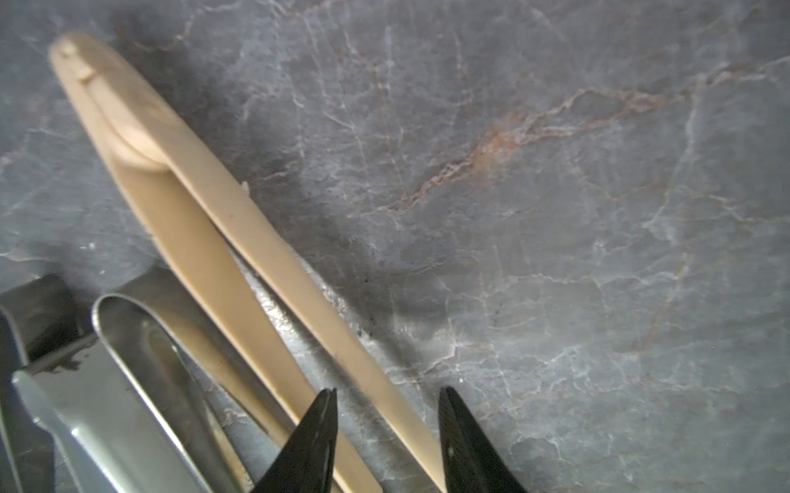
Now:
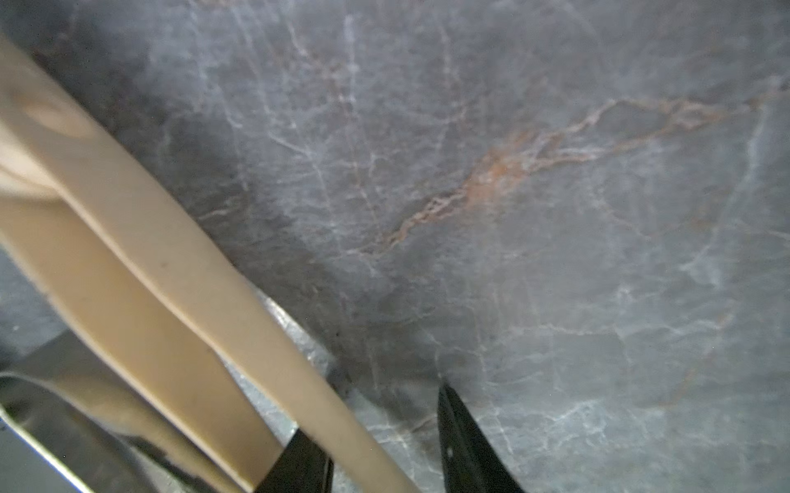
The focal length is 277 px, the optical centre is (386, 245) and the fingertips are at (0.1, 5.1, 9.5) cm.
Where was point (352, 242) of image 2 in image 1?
[382, 200]
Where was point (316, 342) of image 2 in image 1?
[347, 288]
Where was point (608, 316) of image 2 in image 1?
[587, 267]
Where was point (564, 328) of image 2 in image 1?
[551, 277]
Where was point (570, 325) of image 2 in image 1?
[556, 275]
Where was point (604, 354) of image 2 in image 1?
[585, 301]
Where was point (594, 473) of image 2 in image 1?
[582, 417]
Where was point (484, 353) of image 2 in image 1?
[486, 299]
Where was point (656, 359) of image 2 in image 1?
[629, 306]
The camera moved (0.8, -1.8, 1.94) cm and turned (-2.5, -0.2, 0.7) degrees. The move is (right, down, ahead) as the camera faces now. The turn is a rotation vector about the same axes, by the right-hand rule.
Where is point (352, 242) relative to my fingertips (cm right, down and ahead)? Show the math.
Match in image 1: (382, 200)
Lens distortion: small
Corrected for the turn = (382, 200) rotated by (2.5, 0.2, -0.7) degrees = (382, 188)
Shift in y = 188 − 242 = -54 px
Pixels from centre = 188 − 245 = -57 px
Depth = (focal length × move down − pixels from centre × move ahead) ÷ shift = (277 × (-1.8) − (-57) × 1.94) ÷ (-54) = (-498.6 − (-110.58)) ÷ (-54) = -388.02 ÷ (-54) = 7.2 cm
Right of the camera = (x − centre x) × depth ÷ focal length = (352 − 386) × 7.2 ÷ 277 = -0.9 cm
Down from the camera = (y − centre y) × depth ÷ focal length = (242 − 245) × 7.2 ÷ 277 = -0.1 cm
Offset = (right, down, depth) − fingertips = (-0.9, -0.1, 7.2) − (0.1, 5.1, 9.5) = (-1.0, -5.2, -2.3) cm
Would the fingertips close on that exact spot? no
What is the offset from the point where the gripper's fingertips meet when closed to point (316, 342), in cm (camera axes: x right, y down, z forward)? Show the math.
Match in image 1: (347, 288)
Lens distortion: small
Corrected for the turn = (347, 288) rotated by (2.5, 0.2, -0.7) degrees = (349, 276)
Shift in y = 276 − 342 = -66 px
Pixels from centre = 276 − 245 = 31 px
Depth = (focal length × move down − pixels from centre × move ahead) ÷ shift = (277 × (-1.8) − 31 × 1.94) ÷ (-66) = (-498.6 − 60.14) ÷ (-66) = -558.74 ÷ (-66) = 8.5 cm
Right of the camera ≈ -2.2 cm
Down from the camera ≈ 2.8 cm
Offset = (right, down, depth) − fingertips = (-2.2, 2.8, 8.5) − (0.1, 5.1, 9.5) = (-2.3, -2.3, -1.0) cm
Would the fingertips close on that exact spot? no
